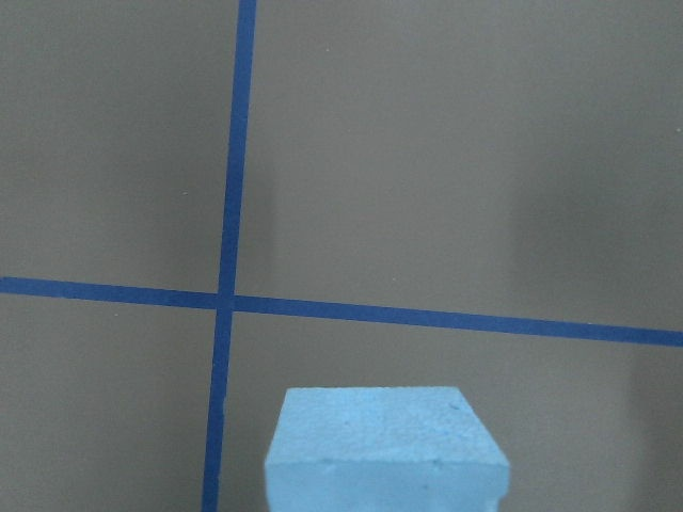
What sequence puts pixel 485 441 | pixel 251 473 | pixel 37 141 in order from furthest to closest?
pixel 251 473, pixel 37 141, pixel 485 441

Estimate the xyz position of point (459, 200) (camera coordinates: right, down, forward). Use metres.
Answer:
(0.072, -0.036, 0.303)

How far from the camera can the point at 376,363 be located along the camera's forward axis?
1.015 feet

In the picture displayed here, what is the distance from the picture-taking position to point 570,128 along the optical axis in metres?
0.302

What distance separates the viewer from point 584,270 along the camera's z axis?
1.020 ft

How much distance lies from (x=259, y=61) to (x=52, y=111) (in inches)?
4.85

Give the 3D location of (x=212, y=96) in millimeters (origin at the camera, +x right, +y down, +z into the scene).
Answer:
(-75, -94, 289)

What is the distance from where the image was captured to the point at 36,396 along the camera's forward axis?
11.82 inches

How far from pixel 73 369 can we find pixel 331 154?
0.668 ft

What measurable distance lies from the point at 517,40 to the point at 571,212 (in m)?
0.110

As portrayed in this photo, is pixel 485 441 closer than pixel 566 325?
Yes

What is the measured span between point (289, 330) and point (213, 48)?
172 millimetres

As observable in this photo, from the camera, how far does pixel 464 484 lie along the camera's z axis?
0.112 m

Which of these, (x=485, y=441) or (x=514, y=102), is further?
(x=514, y=102)

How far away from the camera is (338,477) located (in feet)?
0.372

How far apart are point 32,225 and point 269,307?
147 mm

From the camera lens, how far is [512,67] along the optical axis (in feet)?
0.973

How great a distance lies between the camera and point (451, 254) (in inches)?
12.03

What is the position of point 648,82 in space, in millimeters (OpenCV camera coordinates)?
(188, -107, 301)

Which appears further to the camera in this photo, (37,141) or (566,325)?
(566,325)

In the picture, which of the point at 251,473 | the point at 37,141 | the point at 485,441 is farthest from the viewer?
the point at 251,473

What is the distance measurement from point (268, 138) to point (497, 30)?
0.494ft

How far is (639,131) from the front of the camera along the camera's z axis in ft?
0.998
